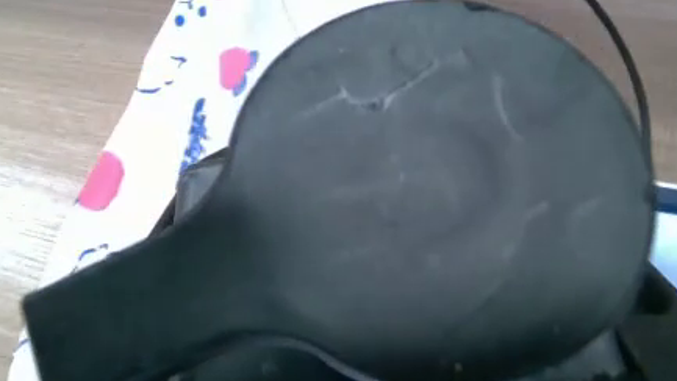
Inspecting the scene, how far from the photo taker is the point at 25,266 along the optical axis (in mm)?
325

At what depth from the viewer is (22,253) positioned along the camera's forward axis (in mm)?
329

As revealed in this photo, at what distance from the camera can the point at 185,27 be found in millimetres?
214

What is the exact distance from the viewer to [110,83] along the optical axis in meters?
0.400

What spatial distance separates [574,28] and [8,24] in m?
0.471

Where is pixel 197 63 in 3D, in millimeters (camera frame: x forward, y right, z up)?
(211, -58, 53)

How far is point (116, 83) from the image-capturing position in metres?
0.399

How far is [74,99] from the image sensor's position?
0.395 metres

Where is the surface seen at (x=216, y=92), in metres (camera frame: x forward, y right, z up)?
(0.212, -0.050, 0.040)

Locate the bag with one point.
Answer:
(185, 131)

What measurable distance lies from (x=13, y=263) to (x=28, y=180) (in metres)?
0.064

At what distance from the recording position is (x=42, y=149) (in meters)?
0.372

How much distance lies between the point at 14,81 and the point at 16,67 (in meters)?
0.017

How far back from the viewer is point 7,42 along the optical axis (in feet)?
1.442

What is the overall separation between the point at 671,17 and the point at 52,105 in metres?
0.457
